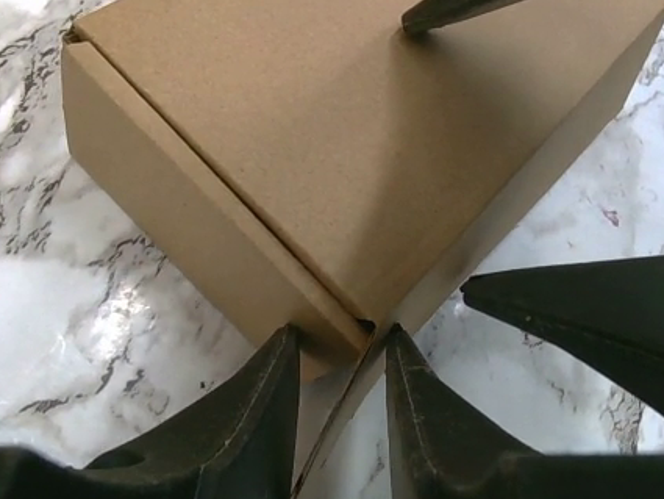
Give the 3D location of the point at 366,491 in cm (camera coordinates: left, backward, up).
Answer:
(-1.0, -17.2, -6.9)

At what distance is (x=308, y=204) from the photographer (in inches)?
5.19

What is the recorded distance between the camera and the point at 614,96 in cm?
22.0

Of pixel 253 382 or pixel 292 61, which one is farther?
pixel 292 61

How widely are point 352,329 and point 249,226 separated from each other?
30mm

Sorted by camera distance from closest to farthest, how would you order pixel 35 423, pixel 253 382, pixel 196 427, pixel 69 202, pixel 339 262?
pixel 196 427 → pixel 253 382 → pixel 339 262 → pixel 35 423 → pixel 69 202

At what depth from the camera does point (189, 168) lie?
129 mm

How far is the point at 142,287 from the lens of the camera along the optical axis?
170mm

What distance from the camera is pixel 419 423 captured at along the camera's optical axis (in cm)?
8.5

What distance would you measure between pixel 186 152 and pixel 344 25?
0.054 m

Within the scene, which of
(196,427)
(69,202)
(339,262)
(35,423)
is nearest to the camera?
(196,427)

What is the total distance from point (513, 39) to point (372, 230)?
0.078 metres

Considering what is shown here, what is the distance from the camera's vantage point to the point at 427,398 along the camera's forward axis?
0.095 metres

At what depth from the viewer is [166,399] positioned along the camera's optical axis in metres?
0.162

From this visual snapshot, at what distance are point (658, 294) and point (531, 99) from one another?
61mm

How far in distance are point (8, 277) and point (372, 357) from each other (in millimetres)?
95

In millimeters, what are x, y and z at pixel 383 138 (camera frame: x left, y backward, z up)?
(-12, -144, 26)

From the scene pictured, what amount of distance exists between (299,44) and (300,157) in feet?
0.101

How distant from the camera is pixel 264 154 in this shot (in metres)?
0.133

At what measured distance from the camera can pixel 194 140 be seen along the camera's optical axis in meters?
0.130

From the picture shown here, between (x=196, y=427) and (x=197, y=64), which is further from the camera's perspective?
(x=197, y=64)

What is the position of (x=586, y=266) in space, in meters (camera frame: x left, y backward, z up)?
(-0.070, -0.164, -0.005)

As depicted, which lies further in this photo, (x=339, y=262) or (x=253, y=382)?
(x=339, y=262)
